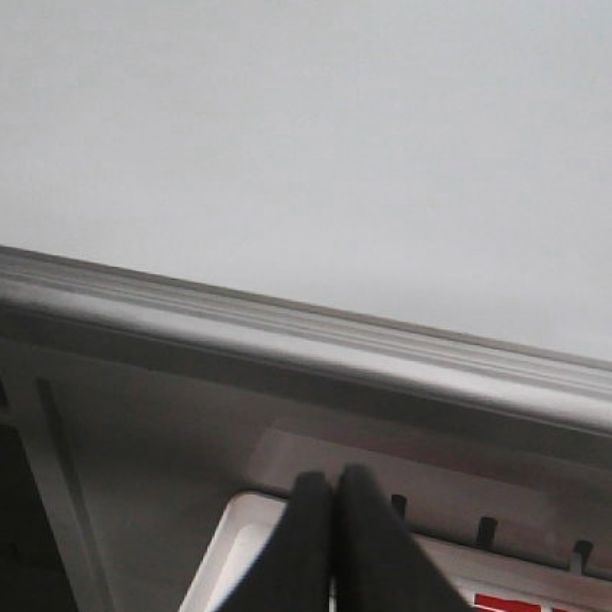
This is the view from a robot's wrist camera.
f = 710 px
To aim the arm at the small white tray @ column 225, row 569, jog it 5 centimetres left and 15 centimetres down.
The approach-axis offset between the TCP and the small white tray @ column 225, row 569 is 17 centimetres.
